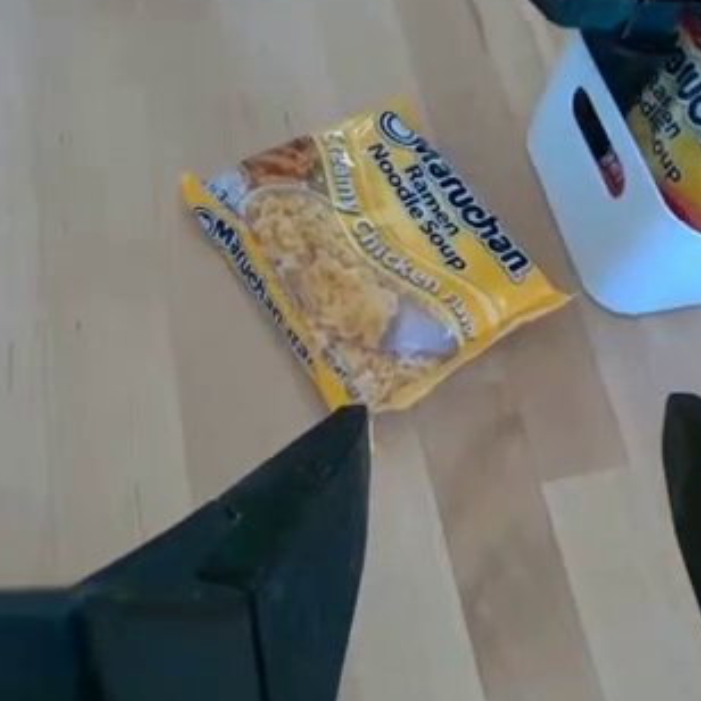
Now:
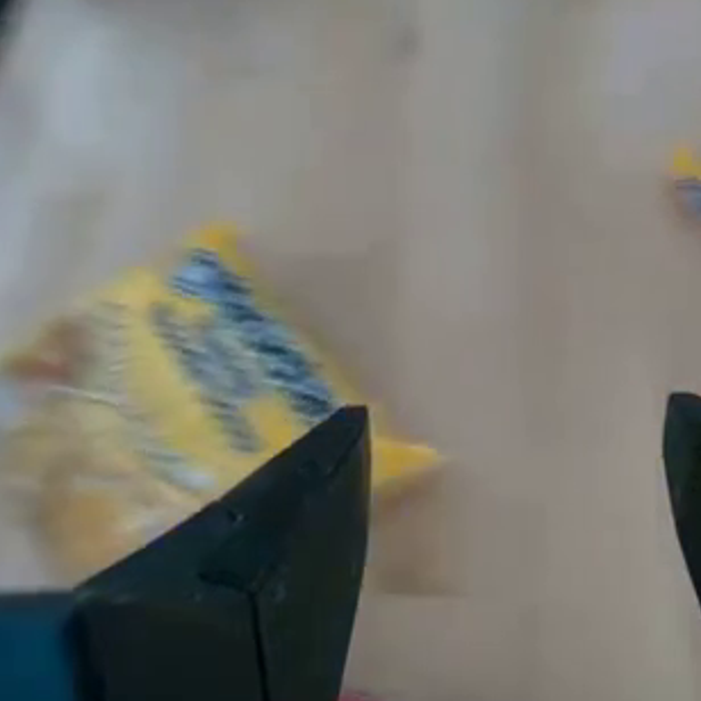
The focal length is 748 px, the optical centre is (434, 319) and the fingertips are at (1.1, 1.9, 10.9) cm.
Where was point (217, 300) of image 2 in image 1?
out of view
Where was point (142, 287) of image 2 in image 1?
out of view
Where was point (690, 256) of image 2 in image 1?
[206, 275]
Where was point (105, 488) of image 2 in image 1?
out of view
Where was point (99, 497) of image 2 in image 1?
out of view
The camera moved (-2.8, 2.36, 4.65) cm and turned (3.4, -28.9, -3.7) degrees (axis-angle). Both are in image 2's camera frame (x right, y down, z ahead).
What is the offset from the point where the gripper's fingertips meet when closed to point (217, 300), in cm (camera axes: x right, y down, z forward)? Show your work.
In image 1: out of view, so can't triangulate
Depth ≈ 25.3 cm
Right of the camera = (x − centre x) × depth / focal length = (217 − 434) × 25.3 / 748 = -7.3 cm
Down from the camera = (y − centre y) × depth / focal length = (300 − 319) × 25.3 / 748 = -0.6 cm
From the fingertips = (right, down, depth) − fingertips = (-7.3, -0.6, 25.3) − (1.1, 1.9, 10.9) = (-8.4, -2.5, 14.4) cm
Between the fingers? no
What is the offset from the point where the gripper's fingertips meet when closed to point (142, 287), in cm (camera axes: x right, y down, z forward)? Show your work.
In image 1: out of view, so can't triangulate
Depth ≈ 25.9 cm
Right of the camera = (x − centre x) × depth / focal length = (142 − 434) × 25.9 / 748 = -10.1 cm
Down from the camera = (y − centre y) × depth / focal length = (287 − 319) × 25.9 / 748 = -1.1 cm
From the fingertips = (right, down, depth) − fingertips = (-10.1, -1.1, 25.9) − (1.1, 1.9, 10.9) = (-11.2, -3.0, 15.0) cm
Between the fingers? no
